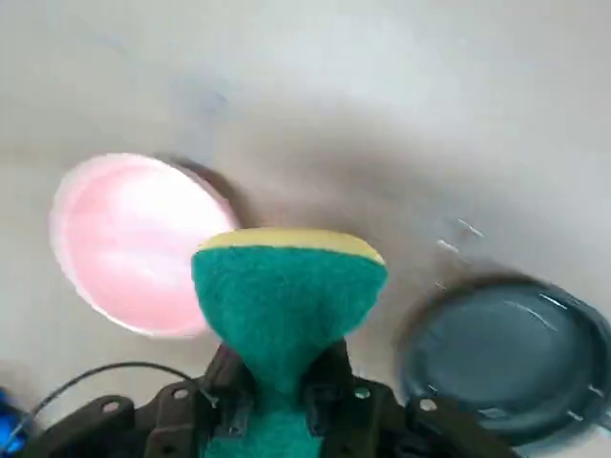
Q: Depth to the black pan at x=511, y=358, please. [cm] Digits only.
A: 30.5
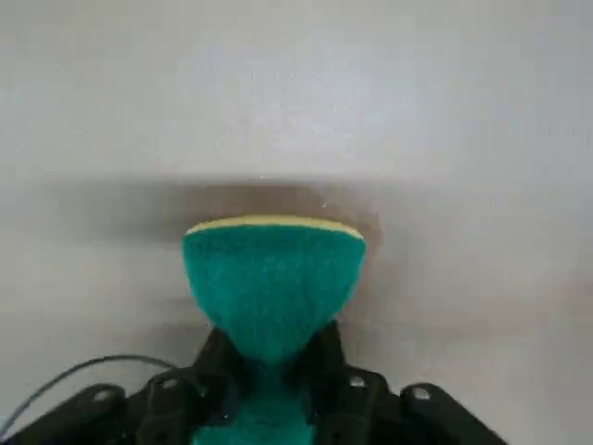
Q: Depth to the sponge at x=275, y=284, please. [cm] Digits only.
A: 12.3
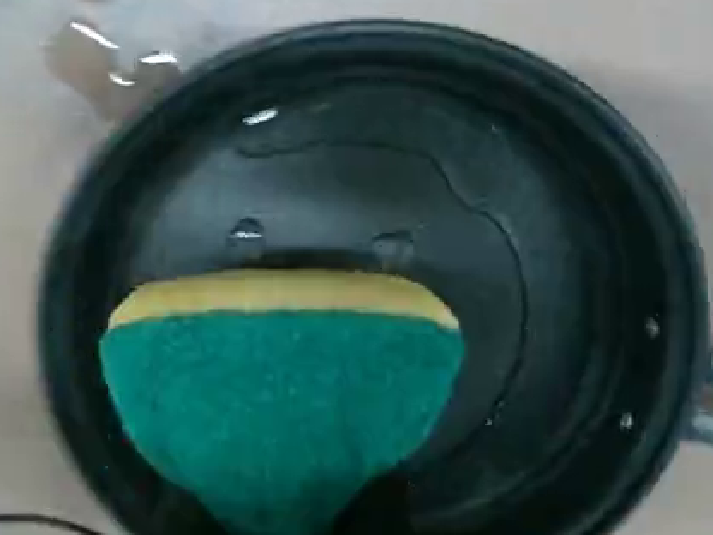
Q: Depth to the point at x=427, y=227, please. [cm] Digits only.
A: 17.8
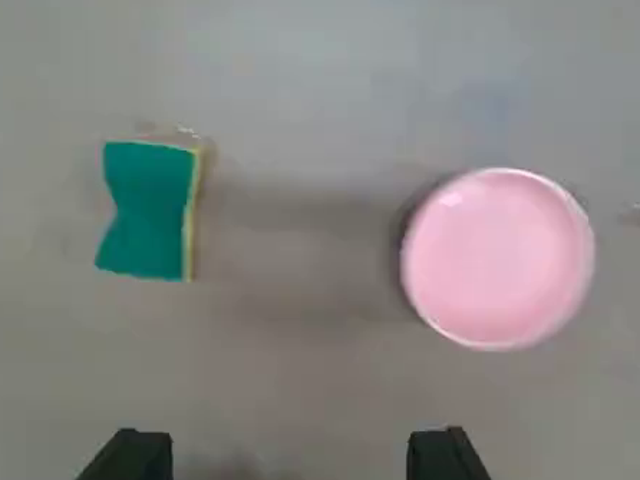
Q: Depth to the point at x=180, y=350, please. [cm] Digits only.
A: 48.2
